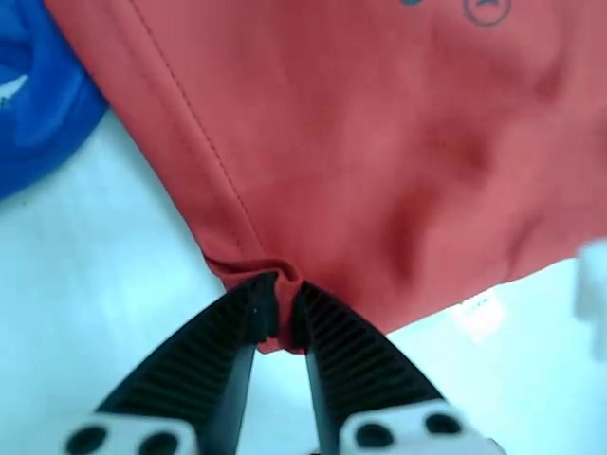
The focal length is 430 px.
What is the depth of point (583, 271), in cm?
14.8
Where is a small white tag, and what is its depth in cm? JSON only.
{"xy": [479, 315], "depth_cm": 15.5}
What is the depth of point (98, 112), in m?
0.119
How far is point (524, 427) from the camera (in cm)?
17.2
